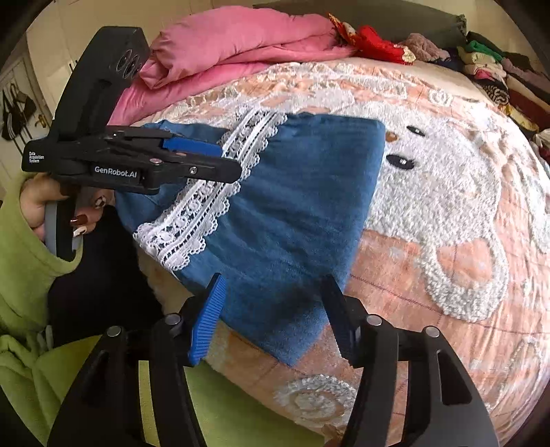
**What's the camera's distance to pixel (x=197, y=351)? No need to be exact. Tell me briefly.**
The distance from the camera to pixel (x=197, y=351) is 0.06 meters.

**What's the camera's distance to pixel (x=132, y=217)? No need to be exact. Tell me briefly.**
The distance from the camera to pixel (x=132, y=217) is 0.19 meters.

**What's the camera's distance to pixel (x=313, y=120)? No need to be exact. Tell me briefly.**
The distance from the camera to pixel (x=313, y=120) is 0.20 meters.

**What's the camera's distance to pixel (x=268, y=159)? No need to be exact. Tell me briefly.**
The distance from the camera to pixel (x=268, y=159) is 0.19 meters.

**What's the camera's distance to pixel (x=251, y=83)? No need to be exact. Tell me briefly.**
The distance from the camera to pixel (x=251, y=83) is 0.45 meters.

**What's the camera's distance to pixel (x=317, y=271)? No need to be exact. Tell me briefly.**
The distance from the camera to pixel (x=317, y=271) is 0.13 meters.

